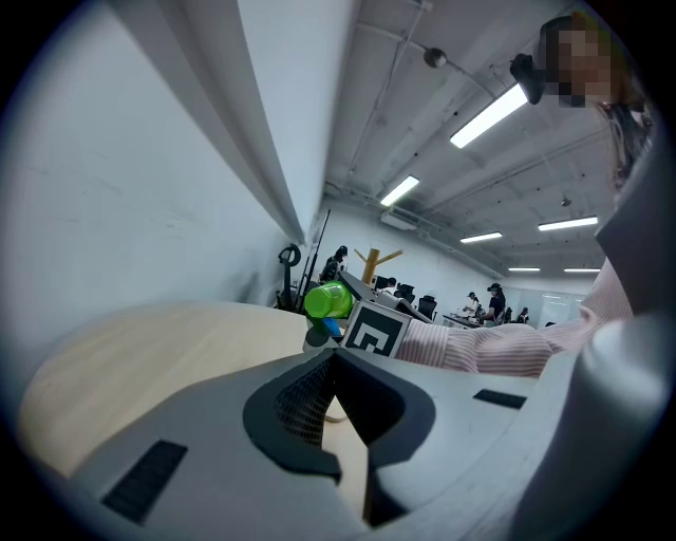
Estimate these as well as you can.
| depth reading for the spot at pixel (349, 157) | 9 ft |
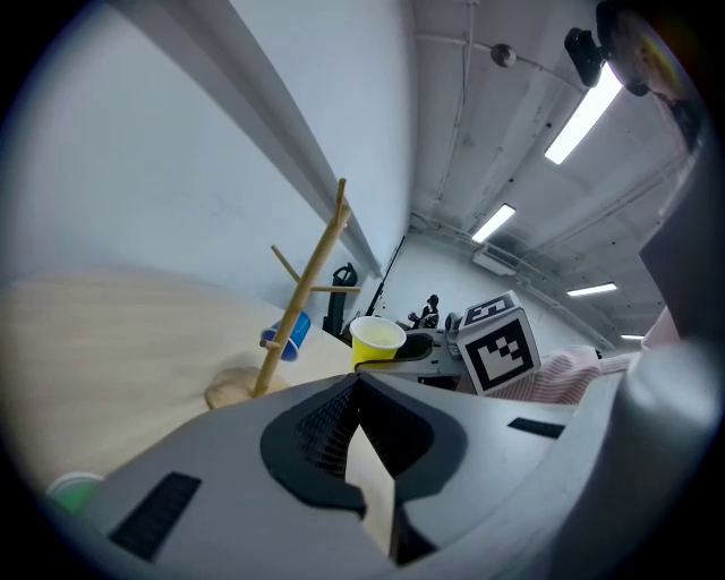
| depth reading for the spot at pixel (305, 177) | 3 ft |
